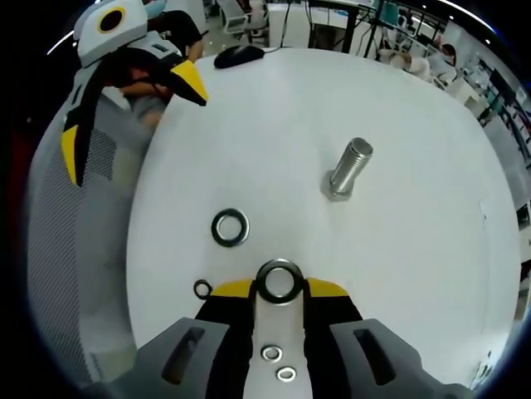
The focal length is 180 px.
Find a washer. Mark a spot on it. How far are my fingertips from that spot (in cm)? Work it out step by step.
Where the fingertips would meet: pixel (276, 283), depth: about 12.5 cm
Washer: pixel (231, 212), depth: about 15.8 cm
Forward = object depth - fingertip depth = 15.8 - 12.5 = 3.3 cm
Right of the fingertips: about -4.1 cm
Down from the fingertips: about -5.3 cm
Total distance = sqrt(forward^2 + right^2 + down^2) = sqrt(3.3^2 + (-4.1)^2 + (-5.3)^2) = 7.5 cm
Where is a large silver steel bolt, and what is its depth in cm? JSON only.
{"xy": [338, 182], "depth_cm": 14.3}
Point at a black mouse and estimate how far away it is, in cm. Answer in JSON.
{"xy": [235, 56], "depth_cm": 25.3}
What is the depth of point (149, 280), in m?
0.14
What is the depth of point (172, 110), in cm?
22.8
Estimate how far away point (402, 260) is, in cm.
13.7
